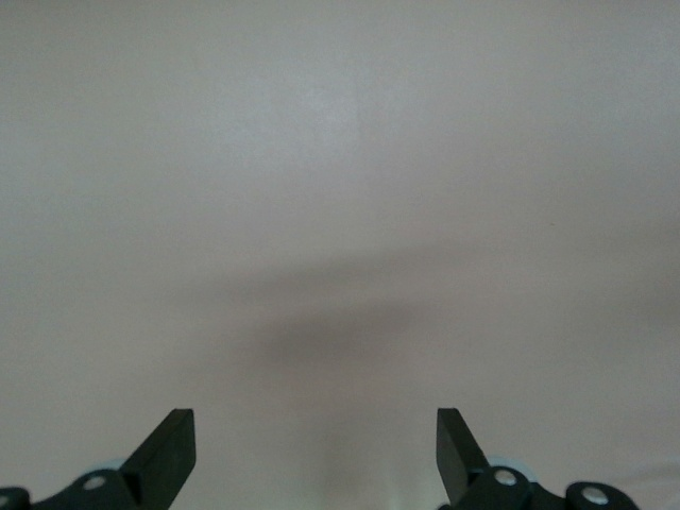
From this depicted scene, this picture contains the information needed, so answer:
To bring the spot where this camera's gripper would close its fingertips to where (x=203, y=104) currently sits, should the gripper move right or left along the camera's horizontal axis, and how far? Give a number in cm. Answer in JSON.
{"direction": "left", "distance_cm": 15.7}

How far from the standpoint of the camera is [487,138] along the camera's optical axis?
0.503m

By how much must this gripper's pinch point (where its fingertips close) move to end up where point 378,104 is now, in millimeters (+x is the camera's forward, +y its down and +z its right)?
(330, -249, 53)

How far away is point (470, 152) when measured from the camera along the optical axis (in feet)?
1.659

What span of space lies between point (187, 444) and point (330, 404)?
45.9 cm

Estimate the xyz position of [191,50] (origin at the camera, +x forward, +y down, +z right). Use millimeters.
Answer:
(482, -247, -179)

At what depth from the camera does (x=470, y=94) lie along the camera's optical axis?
494 mm

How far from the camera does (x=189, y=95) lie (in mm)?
489

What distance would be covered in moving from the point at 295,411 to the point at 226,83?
44.0 cm

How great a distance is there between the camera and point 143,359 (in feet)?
1.824

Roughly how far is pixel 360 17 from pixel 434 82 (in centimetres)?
11.4

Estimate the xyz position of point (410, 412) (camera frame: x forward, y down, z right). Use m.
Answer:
(0.568, 0.212, 0.093)

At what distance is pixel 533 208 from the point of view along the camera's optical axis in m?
0.521

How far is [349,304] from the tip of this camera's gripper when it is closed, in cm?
38.1

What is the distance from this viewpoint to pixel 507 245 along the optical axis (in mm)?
530

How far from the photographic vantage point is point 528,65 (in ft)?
1.609

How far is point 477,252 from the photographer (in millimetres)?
532

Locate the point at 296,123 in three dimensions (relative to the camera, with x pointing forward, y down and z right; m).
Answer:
(0.496, -0.164, -0.056)

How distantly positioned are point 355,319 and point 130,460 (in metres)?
0.445

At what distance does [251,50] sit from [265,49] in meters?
0.016

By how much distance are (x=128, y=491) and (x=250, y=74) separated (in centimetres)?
47.9

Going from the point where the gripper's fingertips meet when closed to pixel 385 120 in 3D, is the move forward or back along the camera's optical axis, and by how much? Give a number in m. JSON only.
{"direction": "forward", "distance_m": 0.333}
